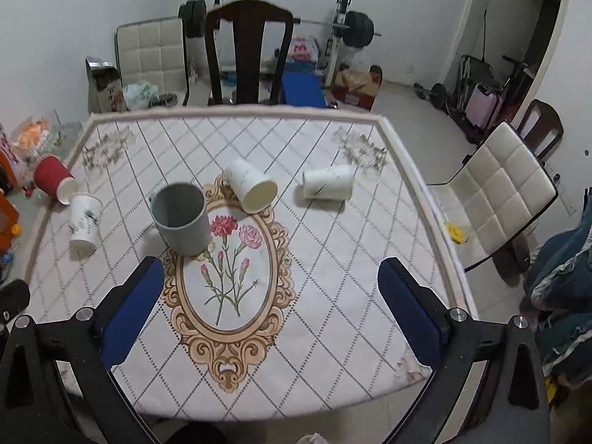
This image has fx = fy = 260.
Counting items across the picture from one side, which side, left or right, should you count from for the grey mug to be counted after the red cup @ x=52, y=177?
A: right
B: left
B
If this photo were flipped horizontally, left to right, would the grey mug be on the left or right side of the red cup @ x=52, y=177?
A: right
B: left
B
